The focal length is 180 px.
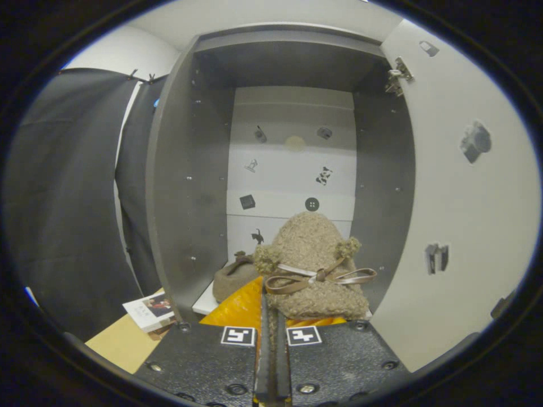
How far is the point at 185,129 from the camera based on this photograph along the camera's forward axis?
25.2 centimetres

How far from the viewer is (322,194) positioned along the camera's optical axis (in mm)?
455

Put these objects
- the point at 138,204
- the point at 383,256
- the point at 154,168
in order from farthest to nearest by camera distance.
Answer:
the point at 138,204 → the point at 383,256 → the point at 154,168

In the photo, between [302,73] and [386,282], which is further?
[302,73]

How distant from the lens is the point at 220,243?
43.7 centimetres

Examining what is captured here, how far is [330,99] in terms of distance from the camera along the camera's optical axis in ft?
1.386

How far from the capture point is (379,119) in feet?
0.920

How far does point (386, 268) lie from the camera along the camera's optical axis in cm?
24.8

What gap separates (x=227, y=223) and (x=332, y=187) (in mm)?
298

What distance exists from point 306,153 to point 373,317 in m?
0.457

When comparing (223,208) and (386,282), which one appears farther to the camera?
(223,208)

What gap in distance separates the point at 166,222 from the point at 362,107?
51.0 centimetres

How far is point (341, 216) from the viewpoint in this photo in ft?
1.492

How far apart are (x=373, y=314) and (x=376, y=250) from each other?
149 mm

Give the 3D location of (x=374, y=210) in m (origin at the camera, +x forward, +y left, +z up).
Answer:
(0.332, -0.212, -0.016)

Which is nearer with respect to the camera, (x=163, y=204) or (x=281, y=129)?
(x=163, y=204)

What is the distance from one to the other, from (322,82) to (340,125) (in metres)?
0.160

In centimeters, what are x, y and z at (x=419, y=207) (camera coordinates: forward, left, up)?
(18.9, -20.6, -0.6)

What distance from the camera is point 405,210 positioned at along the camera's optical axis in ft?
0.721

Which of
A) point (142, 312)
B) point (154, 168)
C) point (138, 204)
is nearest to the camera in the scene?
point (154, 168)

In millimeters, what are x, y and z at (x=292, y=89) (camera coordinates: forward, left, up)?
(431, -63, 384)

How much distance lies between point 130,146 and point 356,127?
96.4 cm

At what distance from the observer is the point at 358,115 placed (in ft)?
1.279
